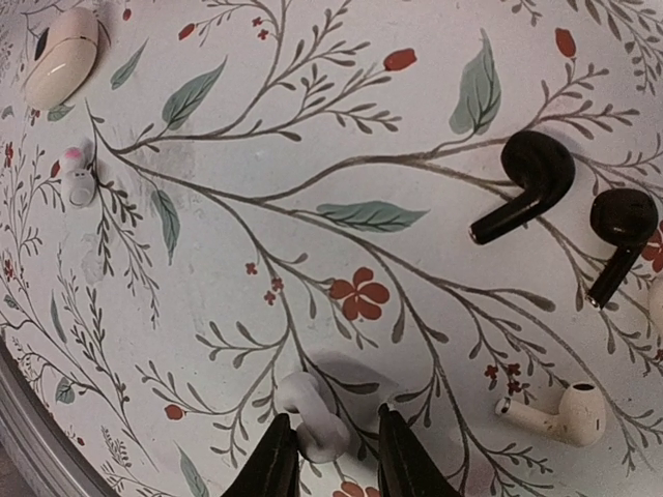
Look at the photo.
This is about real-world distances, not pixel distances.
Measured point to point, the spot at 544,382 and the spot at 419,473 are 0.05 m apart.
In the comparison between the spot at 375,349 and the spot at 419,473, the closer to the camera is the spot at 419,473.
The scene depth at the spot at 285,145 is 0.10 m.
